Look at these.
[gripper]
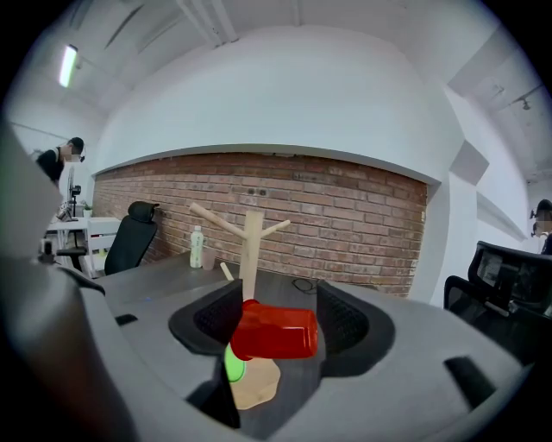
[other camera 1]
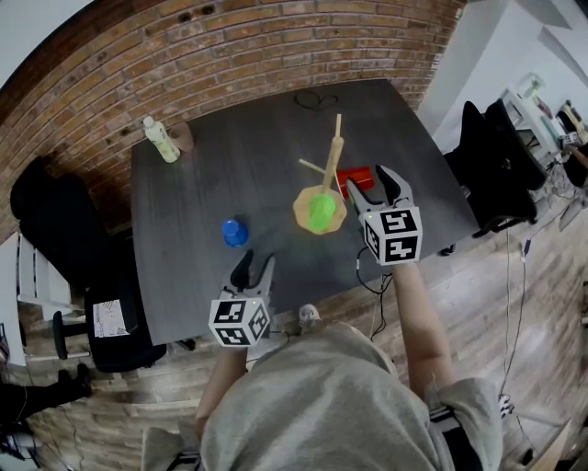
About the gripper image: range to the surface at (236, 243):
0.76 m
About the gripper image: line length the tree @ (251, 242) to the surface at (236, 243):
0.66 m
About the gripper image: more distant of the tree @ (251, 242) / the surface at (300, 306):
the surface at (300, 306)
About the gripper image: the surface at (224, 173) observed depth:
0.78 m
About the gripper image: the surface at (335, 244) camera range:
0.67 m
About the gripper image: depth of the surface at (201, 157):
0.81 m
